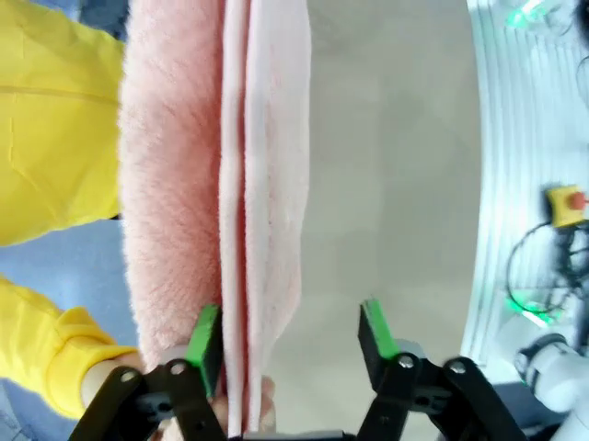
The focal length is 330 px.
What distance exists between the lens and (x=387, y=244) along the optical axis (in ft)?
1.686

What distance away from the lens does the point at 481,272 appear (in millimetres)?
633

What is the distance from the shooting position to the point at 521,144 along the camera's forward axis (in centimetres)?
58.1

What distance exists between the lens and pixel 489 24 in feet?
1.801

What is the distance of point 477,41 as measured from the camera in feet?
1.842

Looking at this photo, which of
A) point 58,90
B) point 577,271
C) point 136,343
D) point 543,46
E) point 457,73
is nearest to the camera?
point 58,90

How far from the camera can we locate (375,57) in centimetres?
47.4

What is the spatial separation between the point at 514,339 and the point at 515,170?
1.183 feet

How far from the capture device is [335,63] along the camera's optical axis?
1.591 ft

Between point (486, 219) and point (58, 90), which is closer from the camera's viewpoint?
point (58, 90)

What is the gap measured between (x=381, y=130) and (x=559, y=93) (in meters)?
0.497

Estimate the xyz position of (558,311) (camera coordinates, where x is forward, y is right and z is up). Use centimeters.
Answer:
(55.9, 58.6, -19.1)

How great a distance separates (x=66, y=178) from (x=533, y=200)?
87.4 cm

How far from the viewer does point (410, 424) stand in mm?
555

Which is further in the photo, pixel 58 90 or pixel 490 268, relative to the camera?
pixel 490 268

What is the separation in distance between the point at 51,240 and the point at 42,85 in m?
1.762

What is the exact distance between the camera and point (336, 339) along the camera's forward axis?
549 millimetres

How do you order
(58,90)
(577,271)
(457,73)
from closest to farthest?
1. (58,90)
2. (457,73)
3. (577,271)

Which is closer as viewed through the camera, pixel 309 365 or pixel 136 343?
pixel 309 365

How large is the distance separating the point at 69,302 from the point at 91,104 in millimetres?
1785

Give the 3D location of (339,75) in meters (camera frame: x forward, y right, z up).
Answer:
(0.487, 0.071, 0.237)

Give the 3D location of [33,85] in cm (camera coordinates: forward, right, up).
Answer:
(31.5, -34.2, 18.4)

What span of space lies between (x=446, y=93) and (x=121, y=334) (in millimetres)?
1899
